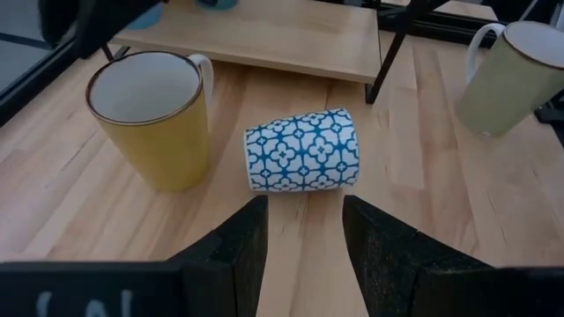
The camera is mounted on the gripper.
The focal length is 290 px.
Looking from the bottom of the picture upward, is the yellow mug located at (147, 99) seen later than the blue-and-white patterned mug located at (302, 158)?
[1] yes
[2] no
[1]
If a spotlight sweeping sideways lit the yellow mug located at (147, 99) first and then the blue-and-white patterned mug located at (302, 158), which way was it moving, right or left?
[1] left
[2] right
[2]
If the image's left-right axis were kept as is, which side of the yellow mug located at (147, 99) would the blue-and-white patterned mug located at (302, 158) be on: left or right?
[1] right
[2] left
[1]
